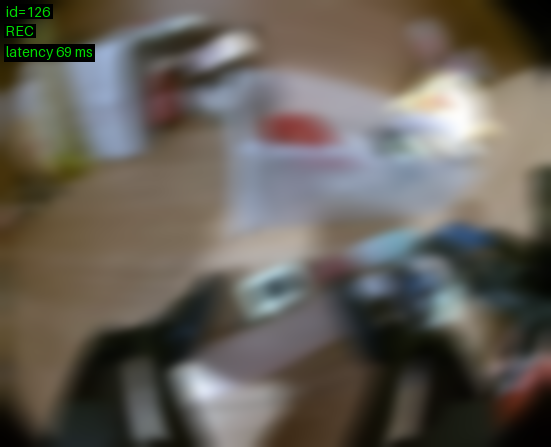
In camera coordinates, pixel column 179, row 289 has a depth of 12.3 cm.
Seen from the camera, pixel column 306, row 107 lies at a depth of 23.3 cm.
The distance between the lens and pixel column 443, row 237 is 18.2 cm.
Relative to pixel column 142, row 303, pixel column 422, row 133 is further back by 15.7 cm.
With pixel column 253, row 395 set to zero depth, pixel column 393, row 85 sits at 21.7 cm.
